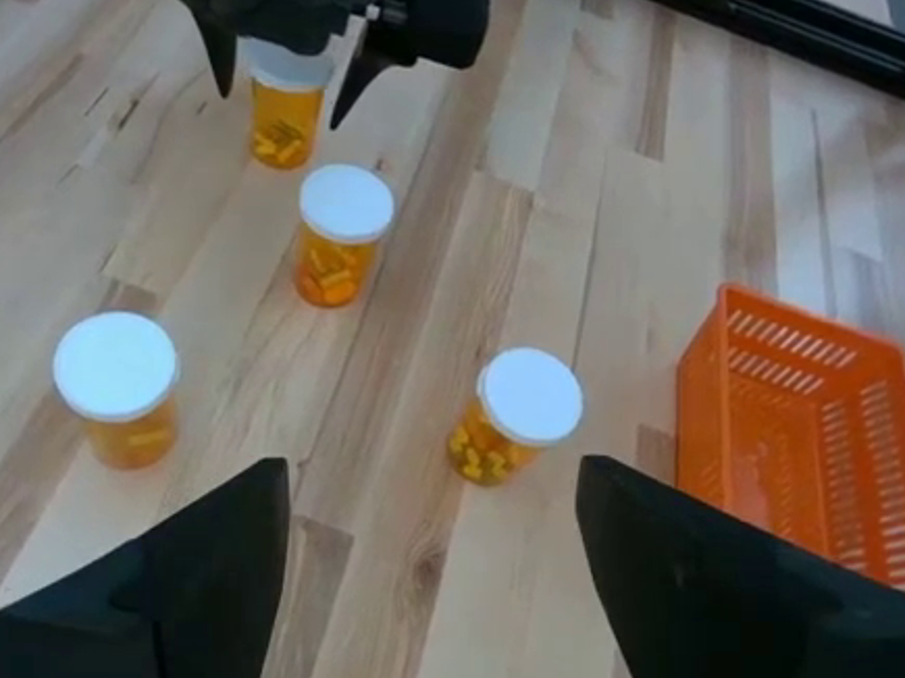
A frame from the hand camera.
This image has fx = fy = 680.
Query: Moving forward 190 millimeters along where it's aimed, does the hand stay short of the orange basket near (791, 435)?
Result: Yep
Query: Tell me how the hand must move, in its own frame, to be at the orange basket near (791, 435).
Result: Right by 231 millimeters, down by 115 millimeters and forward by 261 millimeters
